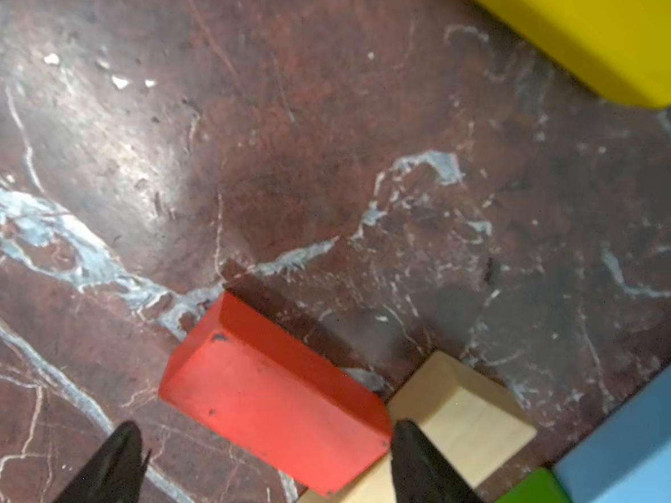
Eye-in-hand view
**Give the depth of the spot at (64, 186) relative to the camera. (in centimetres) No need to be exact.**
~8 centimetres

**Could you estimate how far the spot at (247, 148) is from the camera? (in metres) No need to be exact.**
~0.09 metres

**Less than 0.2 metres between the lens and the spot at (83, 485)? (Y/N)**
Y

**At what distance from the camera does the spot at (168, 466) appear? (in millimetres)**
~131 millimetres

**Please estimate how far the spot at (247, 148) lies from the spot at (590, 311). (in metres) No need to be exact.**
~0.10 metres

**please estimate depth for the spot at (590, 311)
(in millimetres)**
~123 millimetres

